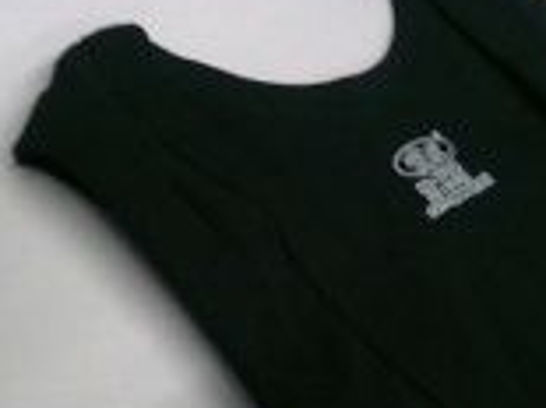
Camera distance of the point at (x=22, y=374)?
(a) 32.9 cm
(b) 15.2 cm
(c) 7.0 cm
b
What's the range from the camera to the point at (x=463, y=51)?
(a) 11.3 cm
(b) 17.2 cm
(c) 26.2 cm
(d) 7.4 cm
c
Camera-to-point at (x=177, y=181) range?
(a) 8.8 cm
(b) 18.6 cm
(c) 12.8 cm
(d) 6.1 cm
b
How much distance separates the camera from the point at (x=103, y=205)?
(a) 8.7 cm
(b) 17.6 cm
b
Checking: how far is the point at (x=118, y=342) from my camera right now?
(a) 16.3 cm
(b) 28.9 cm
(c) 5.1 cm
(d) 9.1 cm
a
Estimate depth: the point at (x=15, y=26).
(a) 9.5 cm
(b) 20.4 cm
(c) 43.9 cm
b
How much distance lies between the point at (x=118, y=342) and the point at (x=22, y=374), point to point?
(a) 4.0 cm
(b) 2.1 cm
b
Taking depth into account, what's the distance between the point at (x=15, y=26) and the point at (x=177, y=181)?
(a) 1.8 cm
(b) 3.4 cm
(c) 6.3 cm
c
